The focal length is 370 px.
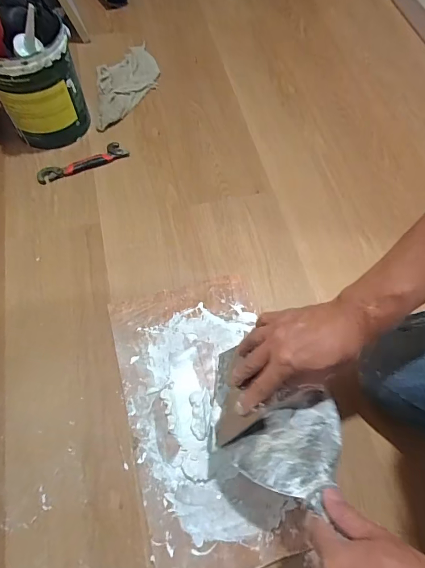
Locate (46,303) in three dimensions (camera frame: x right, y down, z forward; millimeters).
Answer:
(-289, 34, 644)

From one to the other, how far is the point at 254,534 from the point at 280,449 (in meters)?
0.162

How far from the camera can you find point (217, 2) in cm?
95.7

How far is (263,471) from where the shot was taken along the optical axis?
404mm

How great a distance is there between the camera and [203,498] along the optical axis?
0.506 metres

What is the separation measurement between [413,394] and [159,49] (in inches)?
37.07

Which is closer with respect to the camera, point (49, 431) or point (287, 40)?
point (49, 431)

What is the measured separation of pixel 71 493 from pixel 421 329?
0.532 meters

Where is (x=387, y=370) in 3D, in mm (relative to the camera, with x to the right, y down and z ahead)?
(233, 115, 492)

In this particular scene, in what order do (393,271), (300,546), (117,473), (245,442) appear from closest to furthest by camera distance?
(393,271)
(245,442)
(300,546)
(117,473)

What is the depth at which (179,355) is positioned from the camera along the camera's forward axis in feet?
1.942

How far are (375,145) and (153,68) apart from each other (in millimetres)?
554

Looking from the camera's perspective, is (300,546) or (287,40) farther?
(287,40)

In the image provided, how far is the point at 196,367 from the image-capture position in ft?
1.917

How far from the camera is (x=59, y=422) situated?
1.849 ft

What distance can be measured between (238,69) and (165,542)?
97.0 cm

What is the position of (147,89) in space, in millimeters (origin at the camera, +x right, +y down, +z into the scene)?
(-153, -456, 868)

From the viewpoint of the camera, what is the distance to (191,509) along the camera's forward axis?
50.1 centimetres

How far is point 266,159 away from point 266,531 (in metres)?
0.677

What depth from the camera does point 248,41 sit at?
0.954m

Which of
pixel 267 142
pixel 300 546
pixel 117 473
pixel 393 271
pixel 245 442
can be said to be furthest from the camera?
pixel 267 142

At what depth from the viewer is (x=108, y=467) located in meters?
0.542
